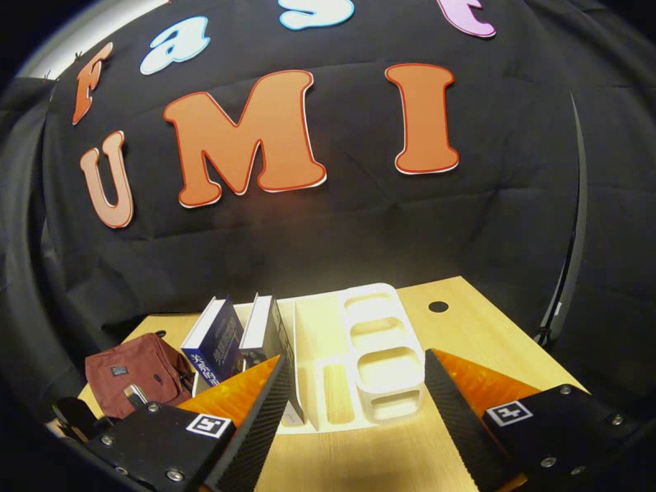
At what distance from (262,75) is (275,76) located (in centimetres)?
3.0

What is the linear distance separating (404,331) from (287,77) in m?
0.57

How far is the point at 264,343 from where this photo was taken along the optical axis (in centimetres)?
29.8

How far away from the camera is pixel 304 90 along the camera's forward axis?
1.470 ft

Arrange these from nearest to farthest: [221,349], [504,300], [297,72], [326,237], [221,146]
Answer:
[221,349], [297,72], [221,146], [326,237], [504,300]

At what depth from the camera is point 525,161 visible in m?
0.52

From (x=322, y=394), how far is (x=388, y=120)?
0.63 m

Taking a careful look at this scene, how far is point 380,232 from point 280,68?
19.01 inches

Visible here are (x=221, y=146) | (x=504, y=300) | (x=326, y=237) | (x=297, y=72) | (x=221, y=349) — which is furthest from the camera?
(x=504, y=300)

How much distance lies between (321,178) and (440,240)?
0.35 meters

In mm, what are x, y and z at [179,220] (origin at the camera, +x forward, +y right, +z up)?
(594, -377, 72)

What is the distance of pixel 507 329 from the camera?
0.47 metres

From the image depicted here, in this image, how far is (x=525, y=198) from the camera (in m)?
0.57

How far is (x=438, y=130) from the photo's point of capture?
490 millimetres

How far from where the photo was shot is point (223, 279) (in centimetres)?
68.8

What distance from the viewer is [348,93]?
455mm

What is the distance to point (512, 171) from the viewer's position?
53.6 cm

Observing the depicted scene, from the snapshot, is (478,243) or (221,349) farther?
(478,243)

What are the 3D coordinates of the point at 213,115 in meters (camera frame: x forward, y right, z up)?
(0.466, -0.250, 0.312)

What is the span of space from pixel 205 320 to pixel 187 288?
429 millimetres

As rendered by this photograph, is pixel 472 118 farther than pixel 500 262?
No

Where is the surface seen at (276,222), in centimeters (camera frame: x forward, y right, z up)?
(60.1, -11.7, 6.1)

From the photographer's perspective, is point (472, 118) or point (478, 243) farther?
point (478, 243)
